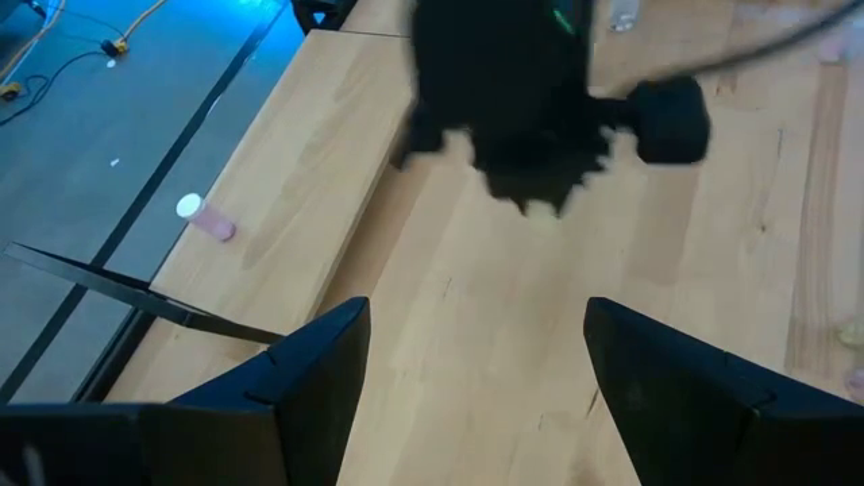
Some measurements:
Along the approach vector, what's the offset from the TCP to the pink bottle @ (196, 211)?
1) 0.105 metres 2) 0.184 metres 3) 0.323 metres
3)
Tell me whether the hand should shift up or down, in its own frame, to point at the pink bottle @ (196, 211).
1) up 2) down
2)
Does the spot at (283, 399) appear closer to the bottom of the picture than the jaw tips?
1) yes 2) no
1)
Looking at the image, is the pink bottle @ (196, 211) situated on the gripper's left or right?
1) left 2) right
1)
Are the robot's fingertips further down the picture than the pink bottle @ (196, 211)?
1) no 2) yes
2)
